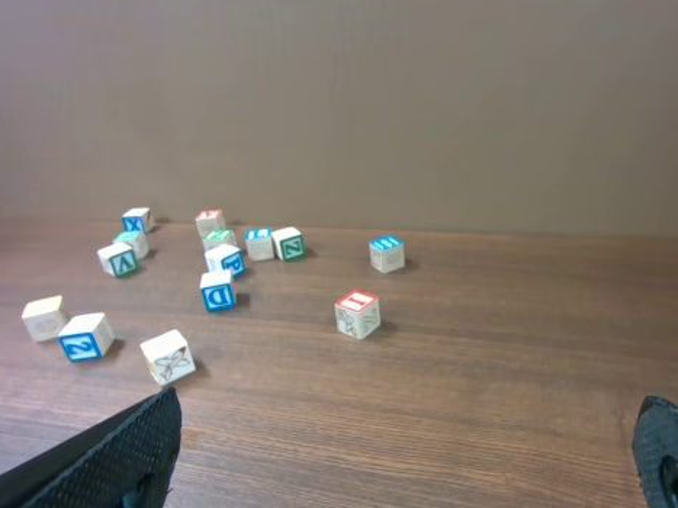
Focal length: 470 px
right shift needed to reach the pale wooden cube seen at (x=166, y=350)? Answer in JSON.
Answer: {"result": false}
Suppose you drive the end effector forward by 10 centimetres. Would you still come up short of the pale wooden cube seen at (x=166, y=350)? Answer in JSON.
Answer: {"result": true}
